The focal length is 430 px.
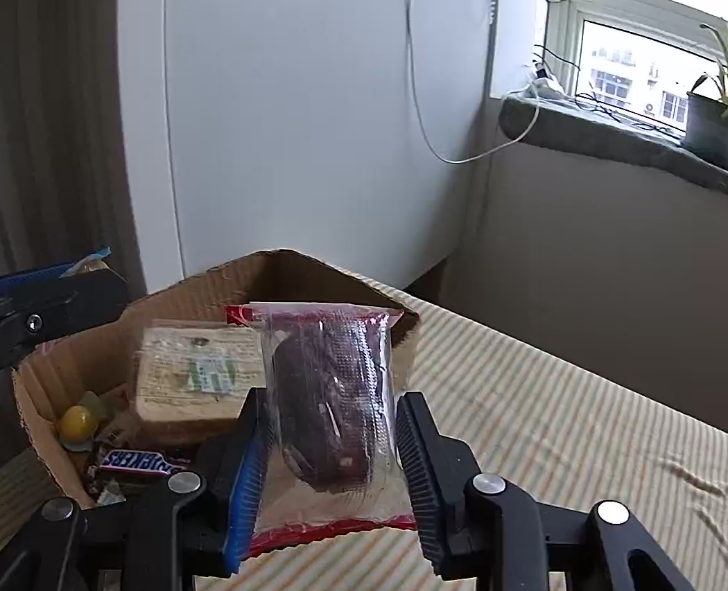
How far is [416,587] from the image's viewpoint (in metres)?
0.196

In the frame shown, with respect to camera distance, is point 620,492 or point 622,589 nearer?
point 622,589

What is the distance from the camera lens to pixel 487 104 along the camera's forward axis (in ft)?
2.340

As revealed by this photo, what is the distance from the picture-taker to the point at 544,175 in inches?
27.68

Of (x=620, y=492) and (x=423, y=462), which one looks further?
(x=620, y=492)

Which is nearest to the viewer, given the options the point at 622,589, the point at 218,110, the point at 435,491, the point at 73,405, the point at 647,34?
the point at 622,589

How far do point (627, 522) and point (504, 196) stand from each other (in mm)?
774

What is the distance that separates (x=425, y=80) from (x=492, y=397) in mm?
428

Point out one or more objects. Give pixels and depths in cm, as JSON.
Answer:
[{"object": "wrapped sandwich", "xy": [197, 376], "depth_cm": 25.3}, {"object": "dark cake", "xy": [329, 411], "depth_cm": 9.5}, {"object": "white cabinet", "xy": [301, 84], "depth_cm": 36.3}, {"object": "yellow sweet", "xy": [76, 421], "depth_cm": 23.6}, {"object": "striped cloth", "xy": [572, 445], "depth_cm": 29.0}, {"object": "cardboard box", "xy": [288, 264], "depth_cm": 38.6}]

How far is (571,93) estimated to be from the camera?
1.218 meters

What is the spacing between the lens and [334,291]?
36.3 centimetres

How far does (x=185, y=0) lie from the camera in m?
0.230

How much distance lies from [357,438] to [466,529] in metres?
0.033

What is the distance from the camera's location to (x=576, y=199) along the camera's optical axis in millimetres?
683

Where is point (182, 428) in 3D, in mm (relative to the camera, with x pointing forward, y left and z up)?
(229, 107, -80)

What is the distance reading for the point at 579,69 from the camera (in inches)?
46.73

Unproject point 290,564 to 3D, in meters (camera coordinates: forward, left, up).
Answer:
(0.203, 0.038, -0.151)

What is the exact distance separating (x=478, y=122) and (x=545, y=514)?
0.773m
